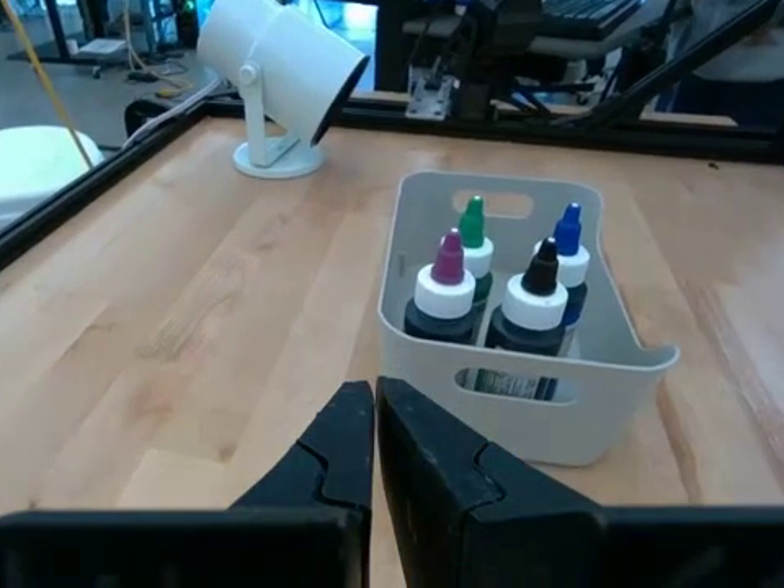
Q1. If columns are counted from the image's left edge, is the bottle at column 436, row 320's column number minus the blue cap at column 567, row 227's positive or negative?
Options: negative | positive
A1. negative

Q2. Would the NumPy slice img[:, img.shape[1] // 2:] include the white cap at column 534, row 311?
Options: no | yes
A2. yes

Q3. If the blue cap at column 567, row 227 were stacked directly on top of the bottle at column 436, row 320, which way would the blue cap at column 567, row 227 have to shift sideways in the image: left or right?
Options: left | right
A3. left

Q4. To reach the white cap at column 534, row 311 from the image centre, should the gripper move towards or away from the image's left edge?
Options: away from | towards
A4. away from

